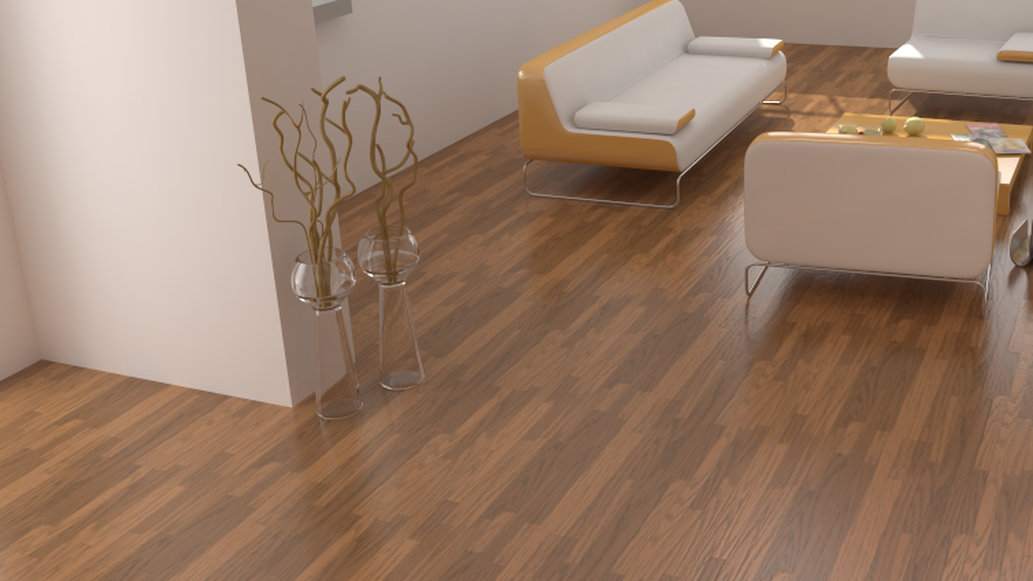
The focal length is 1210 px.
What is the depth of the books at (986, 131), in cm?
629.2
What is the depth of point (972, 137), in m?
6.148
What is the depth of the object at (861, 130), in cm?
619.0
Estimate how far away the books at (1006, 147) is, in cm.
598.3
